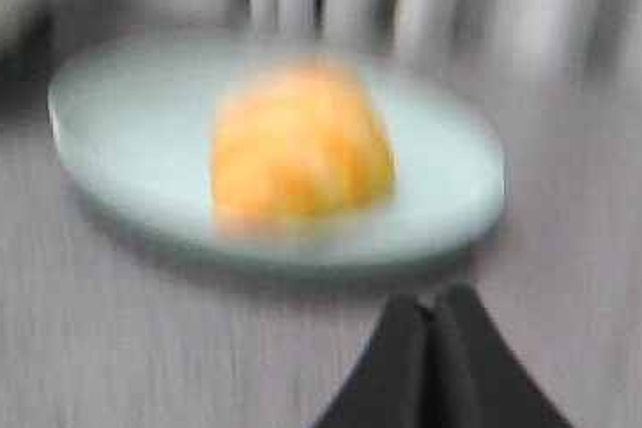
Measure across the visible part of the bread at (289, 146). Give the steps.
Real size ≈ 8.2 cm
Edges: (211, 168), (383, 120)
Size in pixels = √((383 − 211)² + (168 − 120)²) = 179 px
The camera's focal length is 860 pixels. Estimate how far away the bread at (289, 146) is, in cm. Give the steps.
Distance from the camera = focal length × real size / size in pixels = 860 × 8.2 / 179 = 39.4 cm
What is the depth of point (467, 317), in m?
0.103
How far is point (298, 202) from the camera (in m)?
0.349
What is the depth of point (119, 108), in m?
0.425
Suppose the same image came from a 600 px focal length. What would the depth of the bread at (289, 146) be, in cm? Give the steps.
Distance from the camera = focal length × real size / size in pixels = 600 × 8.2 / 179 = 27.5 cm
